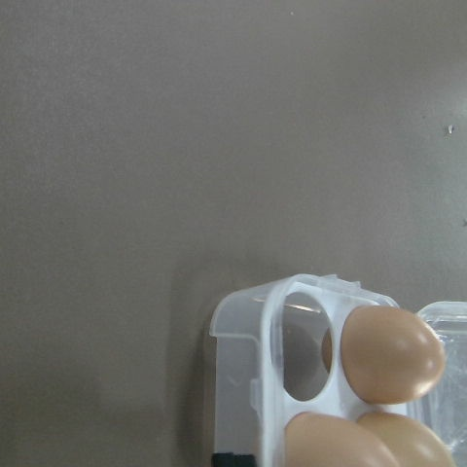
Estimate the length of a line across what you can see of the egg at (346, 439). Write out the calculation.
True size ≈ 3.4 cm
Edge pixels: (285, 439), (380, 439)
Size in the image = 380 − 285 = 95 px
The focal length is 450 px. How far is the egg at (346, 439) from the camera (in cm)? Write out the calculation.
Depth = focal length × true size ÷ size in the image = 450 × 3.4 ÷ 95 = 16.1 cm
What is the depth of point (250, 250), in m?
0.224
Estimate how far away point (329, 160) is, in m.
0.285
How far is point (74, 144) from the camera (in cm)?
17.8
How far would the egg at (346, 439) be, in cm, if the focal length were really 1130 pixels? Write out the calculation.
Depth = focal length × true size ÷ size in the image = 1130 × 3.4 ÷ 95 = 40.4 cm
